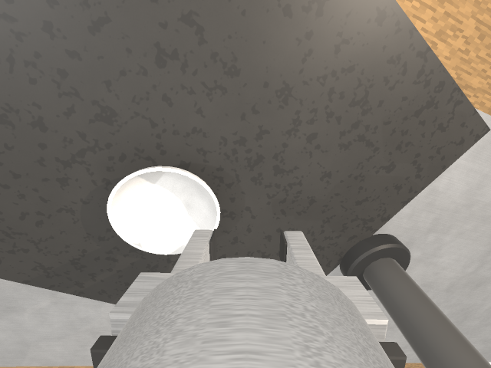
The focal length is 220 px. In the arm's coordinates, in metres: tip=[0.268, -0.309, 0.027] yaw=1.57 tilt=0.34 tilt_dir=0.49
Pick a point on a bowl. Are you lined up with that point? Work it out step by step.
Bowl: at (162, 208)
Going straight down, the gripper lands at: (235, 180)
Offset right in the image ≈ -0.074 m
Offset up in the image ≈ -0.025 m
Image right, in the arm's axes = (cos(yaw), sin(yaw)) = (cos(1.57), sin(1.57)) = (0.001, 1.000)
Image up, in the arm's axes = (-sin(yaw), cos(yaw)) = (-1.000, 0.001)
Move = offset right × image right + offset up × image up = -0.074 × (0.001, 1.000) + (-0.025) × (-1.000, 0.001) = (0.025, -0.074) m
New position = tip + move = (0.268, -0.309) + (0.025, -0.074) = (0.293, -0.383) m
Length of the move = √(0.025² + (-0.074)²) = 0.078 m
Lined up (within 0.02 m)? 0.078 ≥ 0.02, so no
